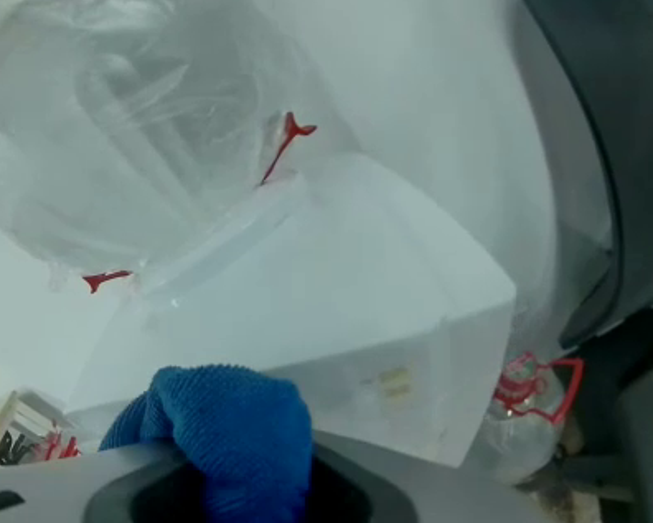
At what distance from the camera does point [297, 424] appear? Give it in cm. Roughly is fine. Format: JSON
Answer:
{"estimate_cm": 7}
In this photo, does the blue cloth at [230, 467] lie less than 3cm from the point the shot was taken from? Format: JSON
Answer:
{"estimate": false}
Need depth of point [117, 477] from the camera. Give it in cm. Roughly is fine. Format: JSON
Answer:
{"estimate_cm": 4}
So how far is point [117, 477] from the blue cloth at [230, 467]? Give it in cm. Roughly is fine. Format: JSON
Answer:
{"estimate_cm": 3}
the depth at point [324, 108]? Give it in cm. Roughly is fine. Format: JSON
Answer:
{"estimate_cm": 27}
